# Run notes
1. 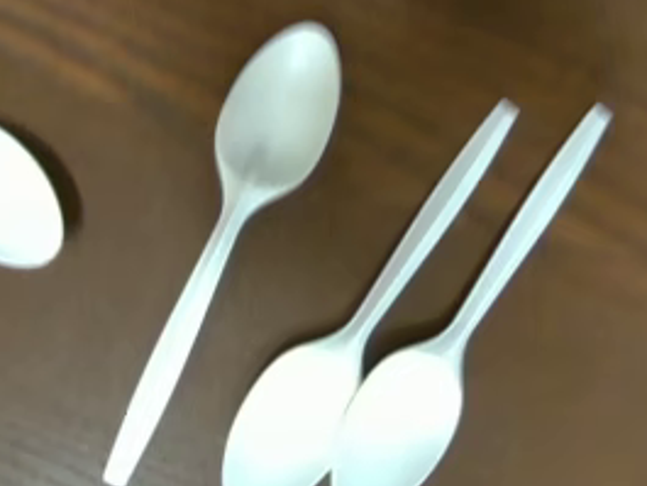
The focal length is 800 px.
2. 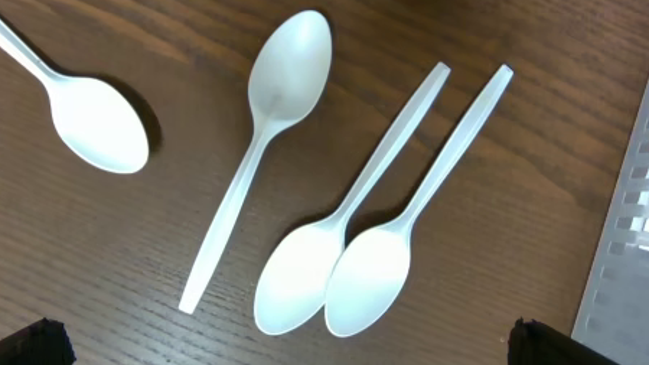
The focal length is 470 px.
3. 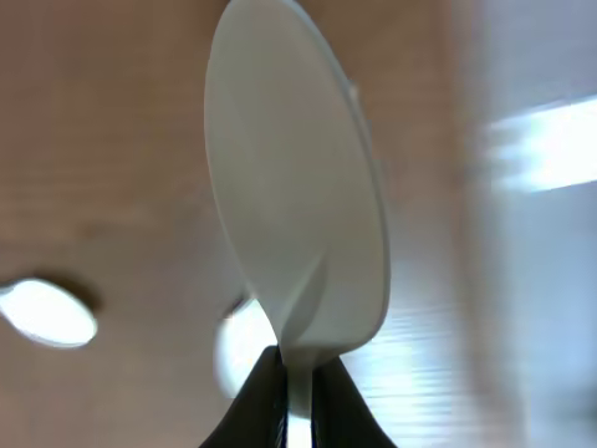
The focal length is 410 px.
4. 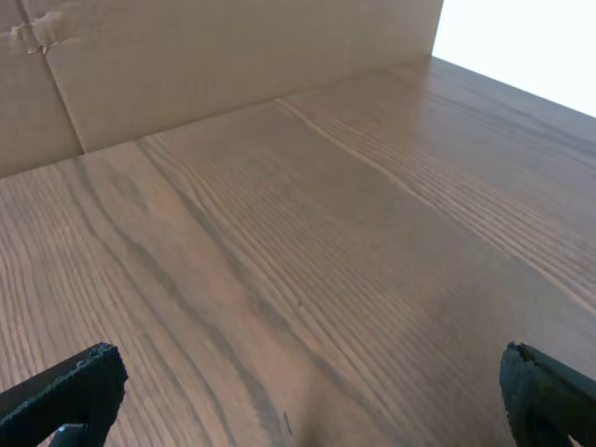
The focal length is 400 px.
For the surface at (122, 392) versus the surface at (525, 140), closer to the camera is the surface at (122, 392).
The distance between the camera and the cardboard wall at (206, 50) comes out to 0.484 m.
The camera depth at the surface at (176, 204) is 0.391 m.
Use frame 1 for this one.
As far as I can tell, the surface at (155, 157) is 0.276 m from the camera.
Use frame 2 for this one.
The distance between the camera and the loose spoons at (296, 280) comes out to 0.236 m.
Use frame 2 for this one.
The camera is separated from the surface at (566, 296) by 0.264 m.
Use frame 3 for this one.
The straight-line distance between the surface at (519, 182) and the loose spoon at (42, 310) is 0.297 m.
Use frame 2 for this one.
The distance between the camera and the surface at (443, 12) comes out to 0.258 m.
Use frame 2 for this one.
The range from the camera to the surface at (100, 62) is 0.238 m.
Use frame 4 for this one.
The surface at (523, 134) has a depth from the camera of 0.507 m.
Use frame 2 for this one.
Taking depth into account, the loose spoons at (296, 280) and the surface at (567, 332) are 0.152 m apart.
